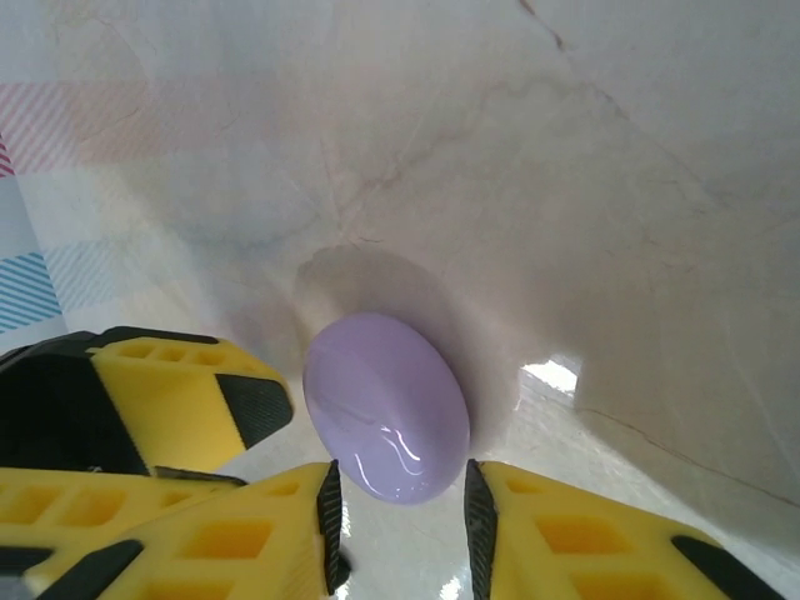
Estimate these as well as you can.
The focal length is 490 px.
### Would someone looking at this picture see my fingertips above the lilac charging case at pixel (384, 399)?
No

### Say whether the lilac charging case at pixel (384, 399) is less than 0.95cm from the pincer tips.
No

